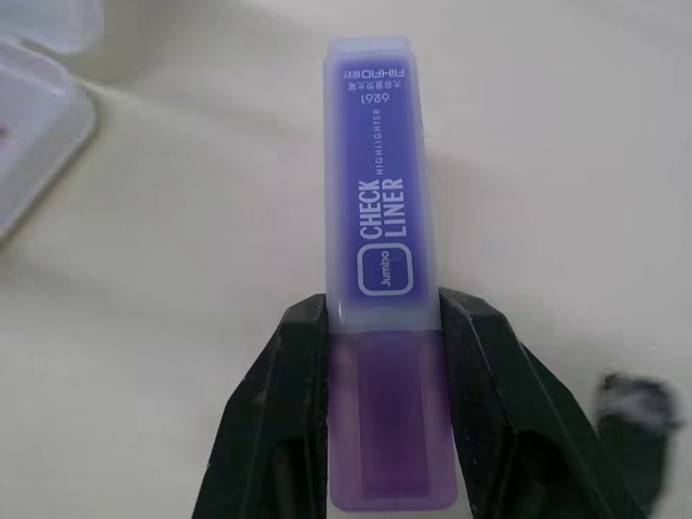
Which is nearest the camera out of the point at (493, 393) and the highlighter at (373, 216)? Use a full sentence.
Answer:
Between the point at (493, 393) and the highlighter at (373, 216), the one more in the foreground is the point at (493, 393).
Depth reading at the point at (417, 325)? In centimeters, please. Use a full sentence.
Answer:
Looking through the camera, the point at (417, 325) is about 8.6 centimetres away.
Distance from the point at (417, 325) to the highlighter at (373, 216)? In centimeters, please. Use a full sentence.
Answer:
Going straight from the highlighter at (373, 216) to the point at (417, 325) covers 2.5 centimetres.
I'm wondering how far the point at (389, 189) is from the point at (453, 294). In centimeters, please. Use a full sentence.
Answer:
Between the point at (453, 294) and the point at (389, 189), the distance is 2.7 centimetres.
